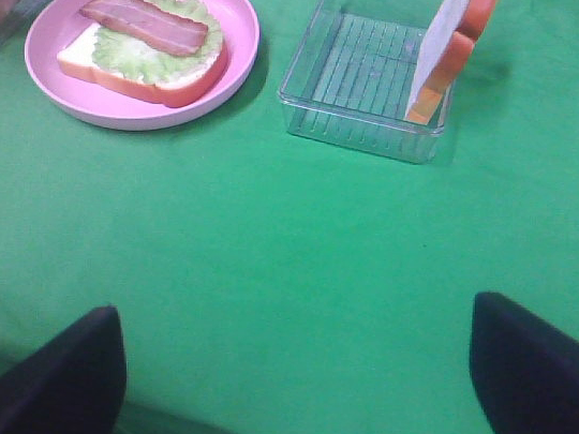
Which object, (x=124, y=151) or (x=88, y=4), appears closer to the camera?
(x=124, y=151)

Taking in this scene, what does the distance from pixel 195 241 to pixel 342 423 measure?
0.16 meters

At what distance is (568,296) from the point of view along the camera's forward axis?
1.213 ft

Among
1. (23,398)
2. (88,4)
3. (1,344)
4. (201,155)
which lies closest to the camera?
(23,398)

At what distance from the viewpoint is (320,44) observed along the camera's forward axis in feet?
1.66

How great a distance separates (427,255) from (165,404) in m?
0.20

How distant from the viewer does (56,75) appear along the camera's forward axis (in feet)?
1.51

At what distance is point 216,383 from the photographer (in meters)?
0.34

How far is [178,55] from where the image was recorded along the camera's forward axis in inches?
17.92

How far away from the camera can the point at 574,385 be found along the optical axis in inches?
3.26

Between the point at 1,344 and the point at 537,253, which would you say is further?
the point at 537,253

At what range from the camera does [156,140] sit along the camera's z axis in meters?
0.44

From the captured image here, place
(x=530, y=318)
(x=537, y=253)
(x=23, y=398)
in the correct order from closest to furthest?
(x=23, y=398), (x=530, y=318), (x=537, y=253)

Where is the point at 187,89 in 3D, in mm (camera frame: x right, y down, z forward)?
(-86, -107, 446)

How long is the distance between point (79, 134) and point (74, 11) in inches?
5.29

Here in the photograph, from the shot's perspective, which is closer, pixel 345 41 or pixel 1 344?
pixel 1 344

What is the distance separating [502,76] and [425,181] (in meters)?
0.15

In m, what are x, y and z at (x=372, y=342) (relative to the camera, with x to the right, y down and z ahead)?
(0.054, 0.081, 0.350)

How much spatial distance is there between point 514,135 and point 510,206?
0.247 feet

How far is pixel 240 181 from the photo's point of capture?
42.0 centimetres

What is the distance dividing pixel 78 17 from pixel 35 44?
0.185 ft

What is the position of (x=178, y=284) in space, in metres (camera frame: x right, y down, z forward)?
(-0.076, 0.046, 0.371)

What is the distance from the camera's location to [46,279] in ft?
1.22
